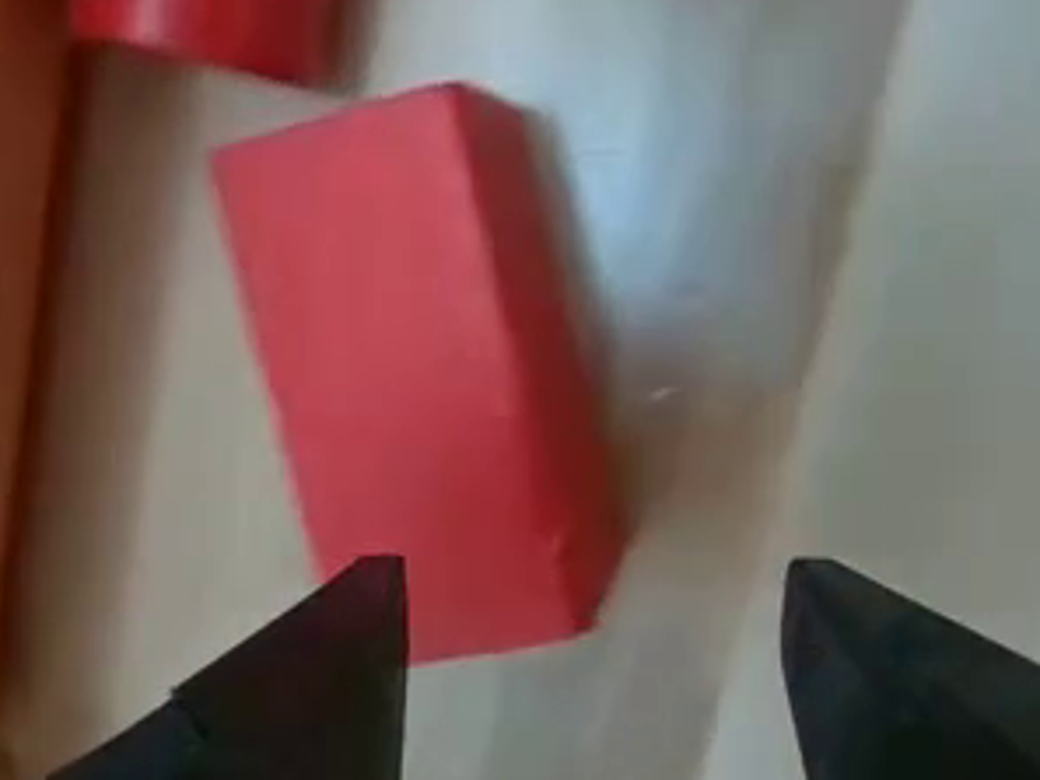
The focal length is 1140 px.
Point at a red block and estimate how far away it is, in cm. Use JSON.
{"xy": [379, 197], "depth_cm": 12.1}
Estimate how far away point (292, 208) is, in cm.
12.3
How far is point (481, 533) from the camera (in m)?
0.125
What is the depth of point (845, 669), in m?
0.090
